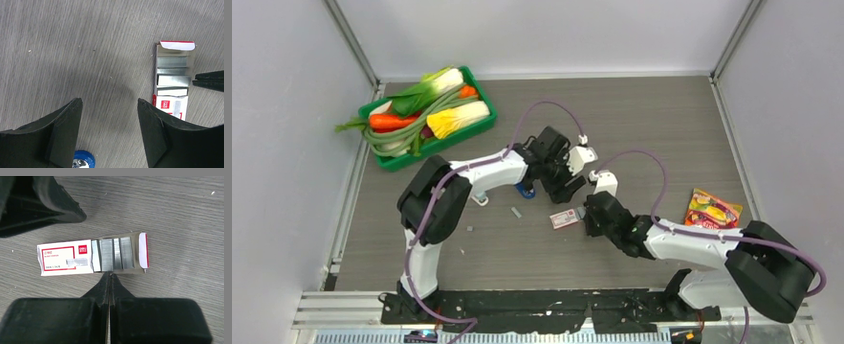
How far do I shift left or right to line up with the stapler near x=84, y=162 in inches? Left 1.3 inches
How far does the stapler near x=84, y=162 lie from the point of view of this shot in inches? Approximately 6.8 inches
